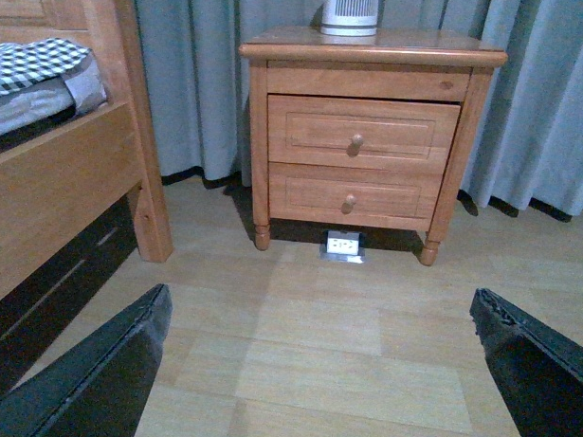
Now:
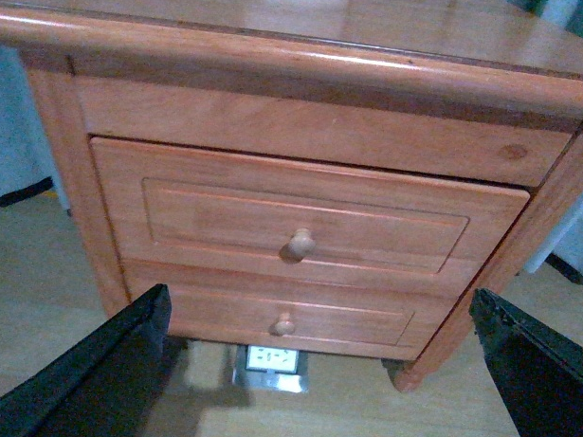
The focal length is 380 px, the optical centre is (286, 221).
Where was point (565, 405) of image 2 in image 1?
on the gripper
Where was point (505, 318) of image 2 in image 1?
on the gripper
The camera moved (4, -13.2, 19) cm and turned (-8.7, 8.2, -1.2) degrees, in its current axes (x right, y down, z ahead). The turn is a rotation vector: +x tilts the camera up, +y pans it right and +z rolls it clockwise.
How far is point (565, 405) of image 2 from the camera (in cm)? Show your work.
Match in image 1: it moves with the camera, so can't triangulate
Depth ≈ 7.2 cm
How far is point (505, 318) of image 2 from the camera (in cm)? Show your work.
Match in image 1: it moves with the camera, so can't triangulate
Depth ≈ 8.8 cm
